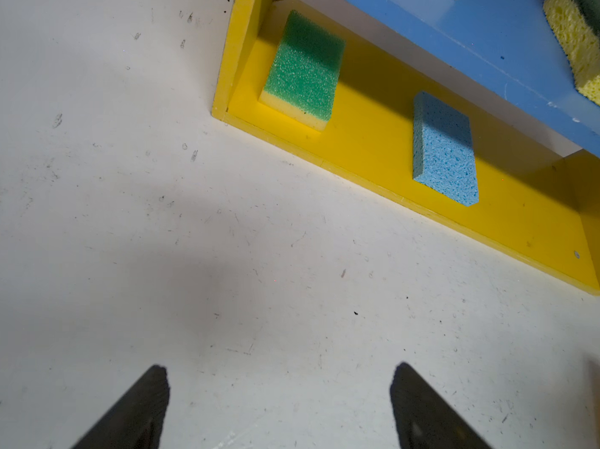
Tell me the width of the green sponge seen at 303,77 in the real world. Reply in plain English. Answer: The green sponge seen at 303,77: about 6.5 centimetres.
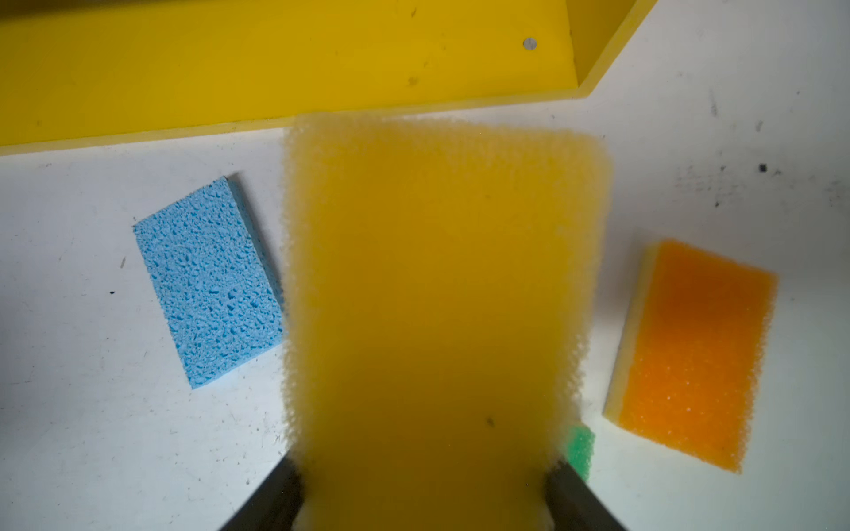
Tell me the width of the blue sponge seen at 216,290 in the real world. Reply in plain English. Answer: The blue sponge seen at 216,290: about 7.8 centimetres.
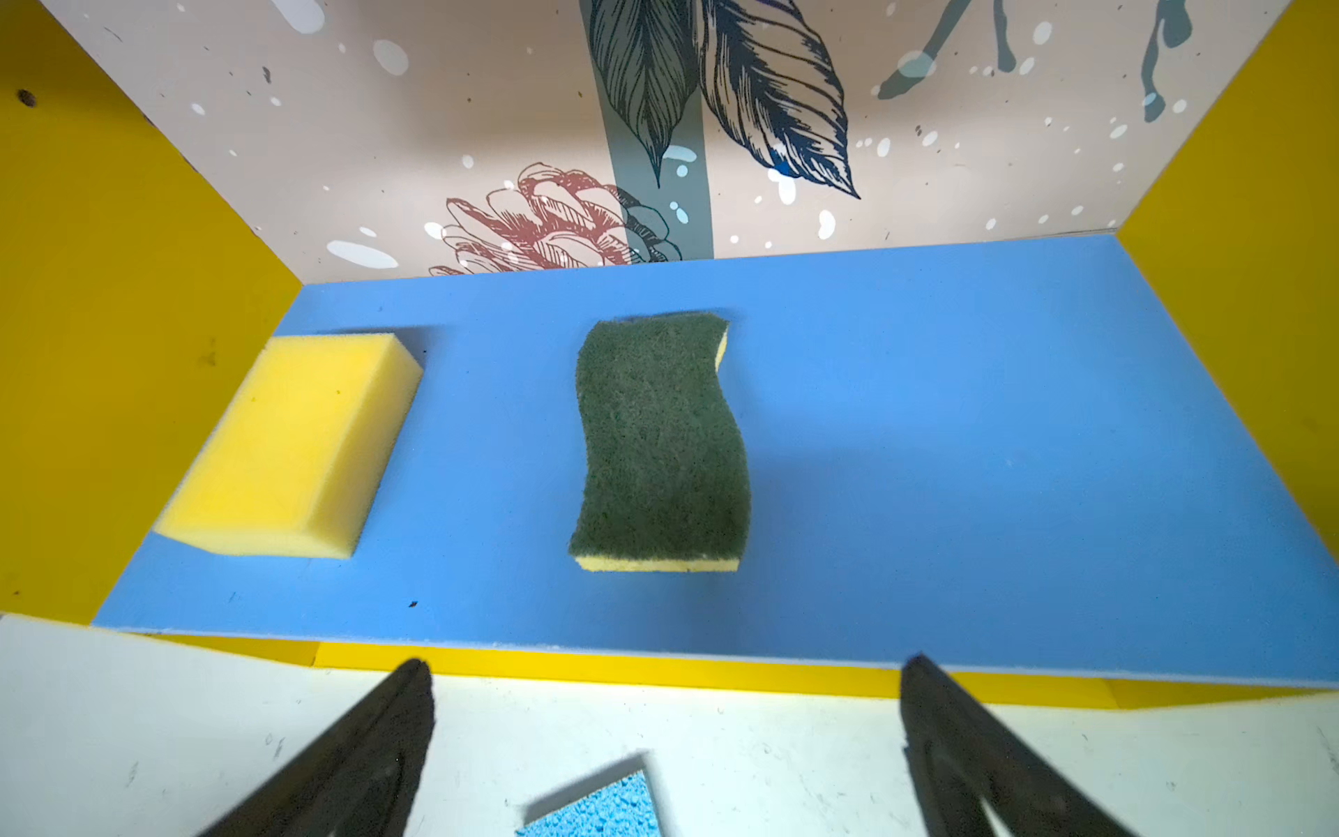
Tell me the width of the yellow sponge seen at 276,492 in the real world. Reply in plain English. Answer: The yellow sponge seen at 276,492: about 7.7 centimetres.
